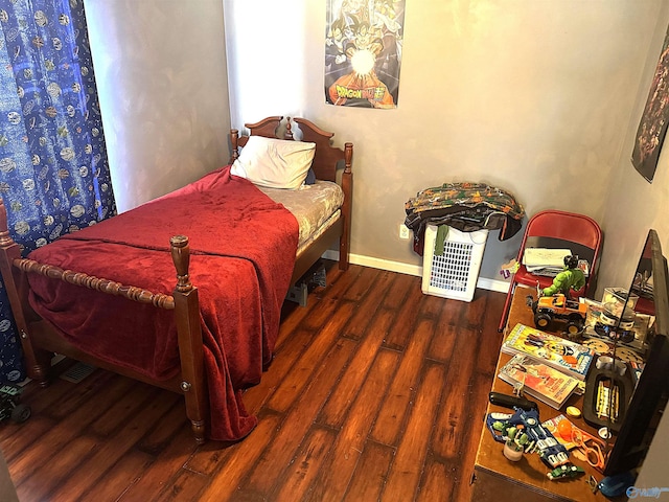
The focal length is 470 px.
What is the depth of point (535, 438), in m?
1.320
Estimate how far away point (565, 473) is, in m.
1.214
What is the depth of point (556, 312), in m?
1.872
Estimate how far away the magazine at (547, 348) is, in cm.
166.6
